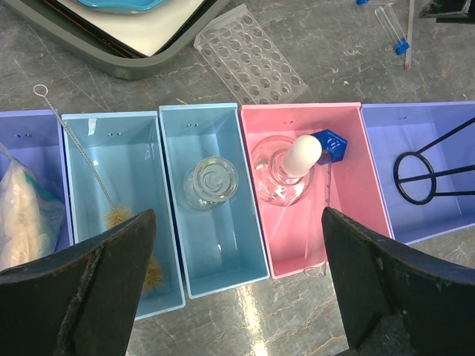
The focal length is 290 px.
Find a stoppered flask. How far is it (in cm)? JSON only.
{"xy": [289, 167], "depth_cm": 27.5}
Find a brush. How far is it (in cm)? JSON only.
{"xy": [117, 216], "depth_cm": 27.5}
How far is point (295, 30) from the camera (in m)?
0.423
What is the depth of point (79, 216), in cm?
23.3
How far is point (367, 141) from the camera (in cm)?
33.3
